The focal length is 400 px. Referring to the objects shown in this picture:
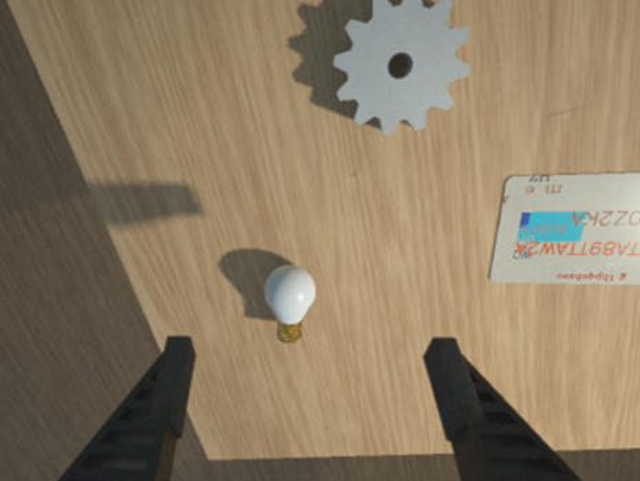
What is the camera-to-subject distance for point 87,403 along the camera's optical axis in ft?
4.863

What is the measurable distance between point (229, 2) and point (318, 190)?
0.302 feet

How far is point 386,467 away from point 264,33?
1.603m

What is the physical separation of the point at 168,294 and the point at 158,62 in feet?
0.419

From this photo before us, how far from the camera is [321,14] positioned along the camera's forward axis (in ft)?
0.578

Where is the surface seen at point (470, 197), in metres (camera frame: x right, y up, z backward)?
(0.070, 0.020, -0.200)

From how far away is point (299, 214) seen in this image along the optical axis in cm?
20.9

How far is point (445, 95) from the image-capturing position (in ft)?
0.557

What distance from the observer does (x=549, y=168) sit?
193 mm

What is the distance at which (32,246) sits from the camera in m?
1.233

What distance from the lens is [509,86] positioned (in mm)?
182

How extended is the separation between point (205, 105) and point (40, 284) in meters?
1.453

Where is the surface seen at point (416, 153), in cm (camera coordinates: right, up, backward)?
(4.4, 4.0, -19.4)

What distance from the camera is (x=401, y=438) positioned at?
259 millimetres
